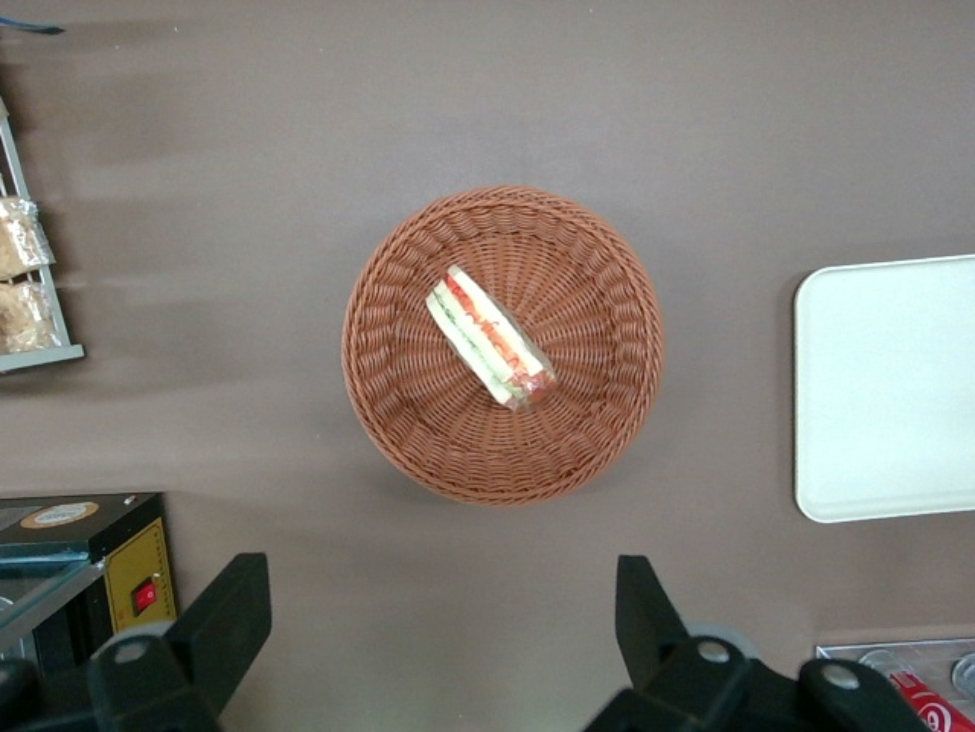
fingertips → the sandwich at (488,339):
336mm.
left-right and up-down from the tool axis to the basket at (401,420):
74mm to the left, 61mm down.
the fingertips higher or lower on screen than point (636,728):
Higher.
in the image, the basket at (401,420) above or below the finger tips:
Above.
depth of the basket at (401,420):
579mm.
